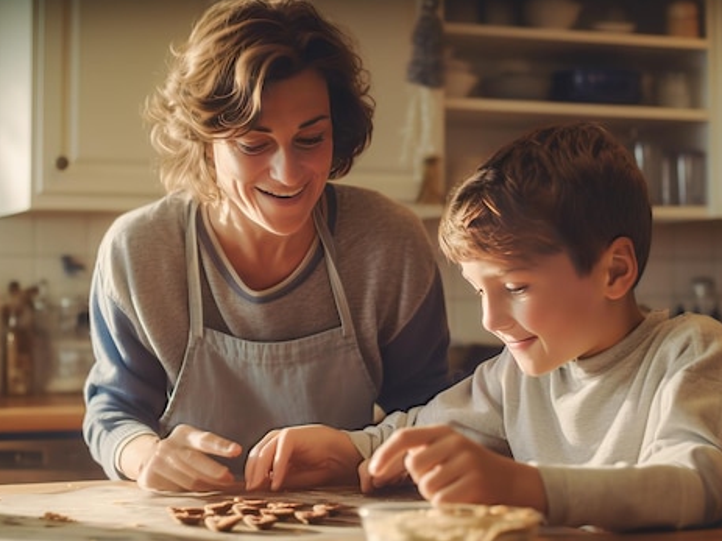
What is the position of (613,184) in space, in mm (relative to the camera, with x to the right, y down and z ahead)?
(295, -100, 1396)

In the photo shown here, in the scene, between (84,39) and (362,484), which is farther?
(84,39)

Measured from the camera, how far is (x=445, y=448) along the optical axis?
3.43ft

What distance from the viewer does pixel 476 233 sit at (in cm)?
140

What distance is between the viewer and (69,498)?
1.39m

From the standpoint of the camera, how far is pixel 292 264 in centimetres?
182

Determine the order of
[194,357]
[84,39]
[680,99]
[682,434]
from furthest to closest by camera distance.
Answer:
[680,99] → [84,39] → [194,357] → [682,434]

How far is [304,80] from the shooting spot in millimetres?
1682

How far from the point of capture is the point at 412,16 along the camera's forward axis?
3.35 m

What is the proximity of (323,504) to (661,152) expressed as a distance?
2622 mm

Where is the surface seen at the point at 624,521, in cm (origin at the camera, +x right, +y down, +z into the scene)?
(25, 24, 113)

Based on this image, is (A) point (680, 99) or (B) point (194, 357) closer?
(B) point (194, 357)

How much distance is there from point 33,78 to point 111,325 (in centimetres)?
154

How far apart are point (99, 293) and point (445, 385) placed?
0.53m

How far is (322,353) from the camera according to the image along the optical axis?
176 cm

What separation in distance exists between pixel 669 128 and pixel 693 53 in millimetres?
252

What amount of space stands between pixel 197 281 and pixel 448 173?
186 cm

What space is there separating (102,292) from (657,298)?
2.51m

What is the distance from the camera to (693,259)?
12.9ft

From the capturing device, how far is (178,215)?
5.91ft

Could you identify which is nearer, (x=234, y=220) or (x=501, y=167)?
(x=501, y=167)

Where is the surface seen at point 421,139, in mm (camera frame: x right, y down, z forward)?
(169, -365, 3341)

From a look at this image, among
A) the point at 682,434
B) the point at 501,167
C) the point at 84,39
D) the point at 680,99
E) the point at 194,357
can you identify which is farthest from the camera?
the point at 680,99
